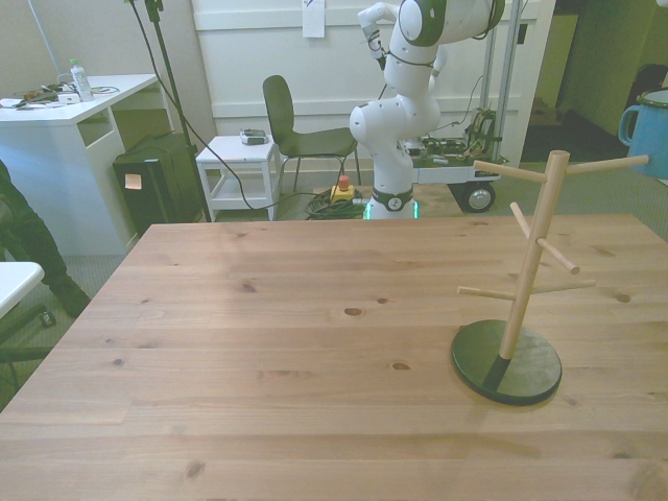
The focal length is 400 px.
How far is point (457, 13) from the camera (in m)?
0.734
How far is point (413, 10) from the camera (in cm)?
73.1
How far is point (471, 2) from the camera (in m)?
0.737
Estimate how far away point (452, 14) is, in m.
0.732
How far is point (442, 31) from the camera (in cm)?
74.7
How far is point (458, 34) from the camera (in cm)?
77.0
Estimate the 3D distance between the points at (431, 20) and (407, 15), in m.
0.049
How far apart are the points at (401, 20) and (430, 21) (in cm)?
6.8
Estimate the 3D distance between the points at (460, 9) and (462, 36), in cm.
5.4
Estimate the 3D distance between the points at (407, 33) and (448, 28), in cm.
7.5
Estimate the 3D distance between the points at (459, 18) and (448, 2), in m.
0.037
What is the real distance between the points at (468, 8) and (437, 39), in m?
0.070
